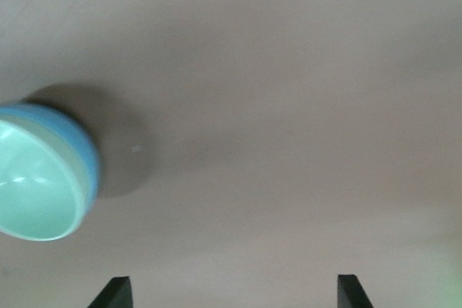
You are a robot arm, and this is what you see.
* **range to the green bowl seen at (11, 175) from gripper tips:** 0.33 meters
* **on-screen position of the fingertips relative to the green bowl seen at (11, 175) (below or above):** below
